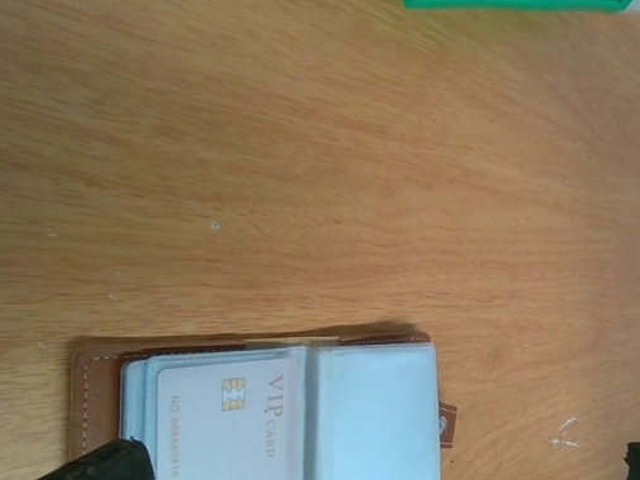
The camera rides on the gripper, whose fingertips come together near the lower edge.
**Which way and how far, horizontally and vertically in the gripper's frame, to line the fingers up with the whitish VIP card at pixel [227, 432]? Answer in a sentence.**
The in-plane displacement from the gripper axis to the whitish VIP card at pixel [227, 432] amounts to 56 millimeters to the left and 49 millimeters down.

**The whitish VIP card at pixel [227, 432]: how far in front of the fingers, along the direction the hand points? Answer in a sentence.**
Measured along the approach axis, the fingertips are short of the whitish VIP card at pixel [227, 432] by 65 millimeters.

